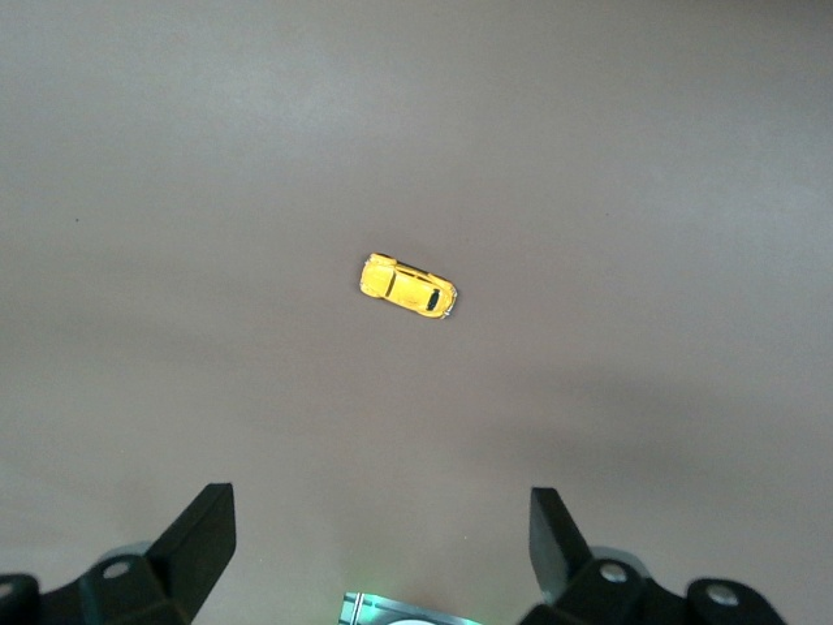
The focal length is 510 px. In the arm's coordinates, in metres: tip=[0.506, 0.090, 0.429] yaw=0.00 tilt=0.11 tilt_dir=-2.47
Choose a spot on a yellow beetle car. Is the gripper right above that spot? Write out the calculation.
Yellow beetle car: at (414, 289)
Where the gripper would land: (436, 302)
Error right in the image ~ -0.024 m
Error up in the image ~ 0.015 m
Image right, in the arm's axes = (cos(yaw), sin(yaw)) = (cos(0.00), sin(0.00)) = (1.000, 0.000)
Image up, in the arm's axes = (-sin(yaw), cos(yaw)) = (0.000, 1.000)
Move = error right * image right + error up * image up = -0.024 * (1.000, 0.000) + 0.015 * (0.000, 1.000) = (-0.024, 0.015) m
Target = tip + move = (0.506, 0.090) + (-0.024, 0.015) = (0.482, 0.105) m
Length of the move = sqrt((-0.024)**2 + 0.015**2) = 0.028 m
Lined up (within 0.02 m)? 0.028 >= 0.02, so no
